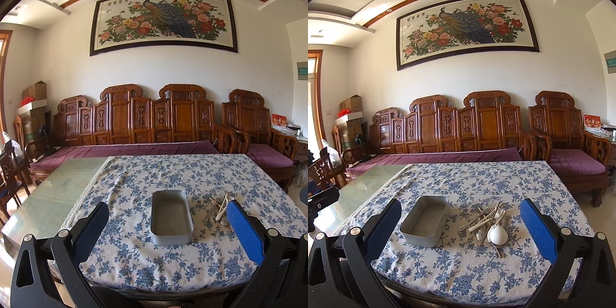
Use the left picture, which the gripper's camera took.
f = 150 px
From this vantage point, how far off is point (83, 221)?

8.5 cm.

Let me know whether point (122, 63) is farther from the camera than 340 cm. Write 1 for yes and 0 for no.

0

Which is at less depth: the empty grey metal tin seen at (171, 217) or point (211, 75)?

The empty grey metal tin seen at (171, 217).

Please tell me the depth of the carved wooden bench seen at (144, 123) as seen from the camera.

159.1 cm.

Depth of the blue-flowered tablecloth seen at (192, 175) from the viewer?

71.9 cm.

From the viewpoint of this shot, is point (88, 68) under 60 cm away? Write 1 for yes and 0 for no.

0

